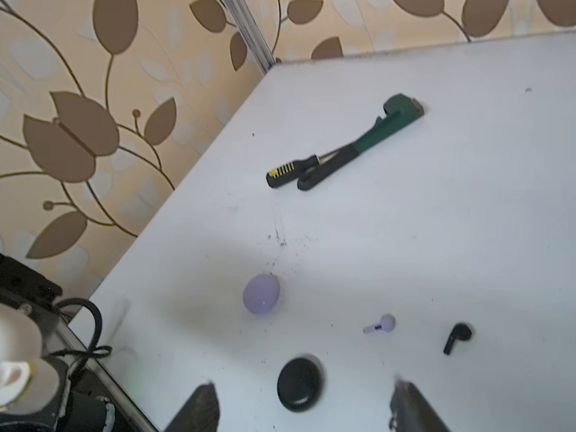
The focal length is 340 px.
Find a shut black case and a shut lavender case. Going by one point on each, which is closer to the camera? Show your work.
Shut black case: at (300, 383), depth ≈ 34.8 cm
Shut lavender case: at (261, 294), depth ≈ 43.6 cm
Comparison: 34.8 < 43.6
Closer to the camera: shut black case
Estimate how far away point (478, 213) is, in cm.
39.7
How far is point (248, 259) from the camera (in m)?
0.511
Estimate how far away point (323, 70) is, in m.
0.756
